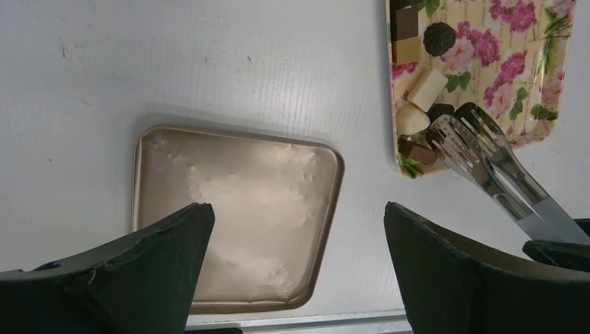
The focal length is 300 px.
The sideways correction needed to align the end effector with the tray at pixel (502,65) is 8.5 in right.
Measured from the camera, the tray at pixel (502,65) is 12.4 in away.
